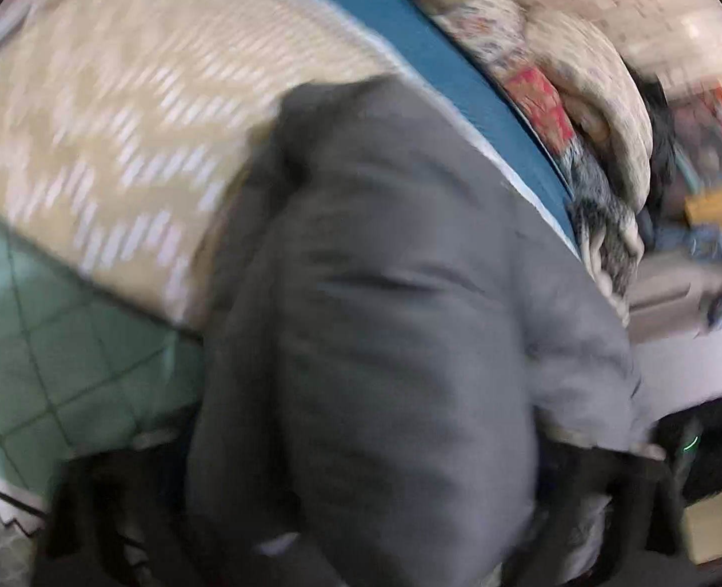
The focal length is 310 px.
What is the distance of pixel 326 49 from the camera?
0.160 metres

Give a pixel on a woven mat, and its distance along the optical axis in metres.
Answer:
[122, 124], 0.072 metres

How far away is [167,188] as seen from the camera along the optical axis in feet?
0.273

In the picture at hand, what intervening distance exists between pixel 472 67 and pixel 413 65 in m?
0.260

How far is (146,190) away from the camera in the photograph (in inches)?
3.08

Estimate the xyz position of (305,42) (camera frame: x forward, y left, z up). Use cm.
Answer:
(14.8, 3.6, 16.3)

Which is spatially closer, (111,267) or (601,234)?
(111,267)

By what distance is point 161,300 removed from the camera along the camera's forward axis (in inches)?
3.05

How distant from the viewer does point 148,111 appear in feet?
0.261

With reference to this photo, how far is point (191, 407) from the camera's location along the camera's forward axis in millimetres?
75

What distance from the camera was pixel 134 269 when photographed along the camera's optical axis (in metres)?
0.073

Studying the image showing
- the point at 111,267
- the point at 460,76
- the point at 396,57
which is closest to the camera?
the point at 111,267

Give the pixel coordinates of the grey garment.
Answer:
(382, 329)

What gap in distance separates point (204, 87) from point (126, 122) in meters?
0.040

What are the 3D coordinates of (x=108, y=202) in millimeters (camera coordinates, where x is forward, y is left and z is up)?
(69, 79, 28)

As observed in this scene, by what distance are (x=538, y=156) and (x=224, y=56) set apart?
1.951 feet

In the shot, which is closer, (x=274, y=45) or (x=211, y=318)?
(x=211, y=318)

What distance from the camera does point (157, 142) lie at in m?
0.082
